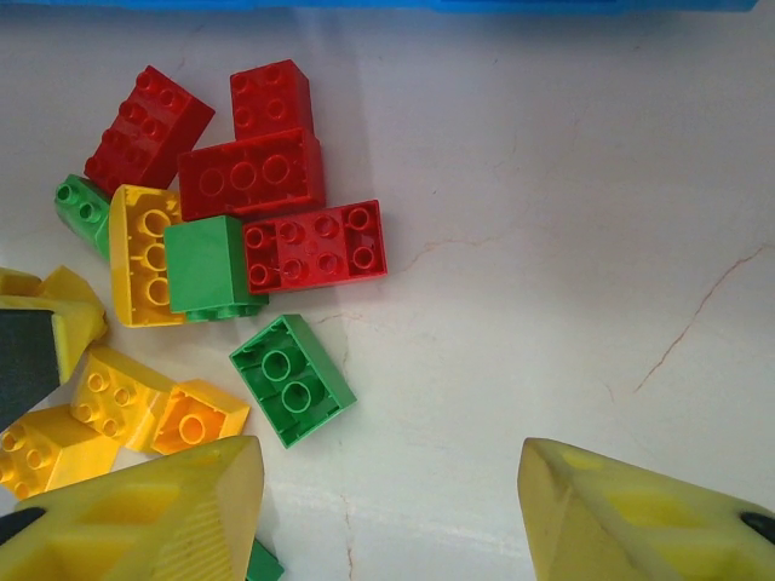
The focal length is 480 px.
- Along the viewing direction, how far away is the green brick near column 294, row 380 (centimeters)? Roughly is fine.
= 20
- Estimate, in the real 3D scene, the distance from the green brick near column 294, row 380 to the green lego near column 81, row 205. Use centimeters. Roughly is fine.
= 13
- Exceeds 7 cm in width: the green brick near column 294, row 380?
= nope
- What's the range from the camera to the green lego near column 81, row 205 (centimeters)? Roughly is fine.
= 22
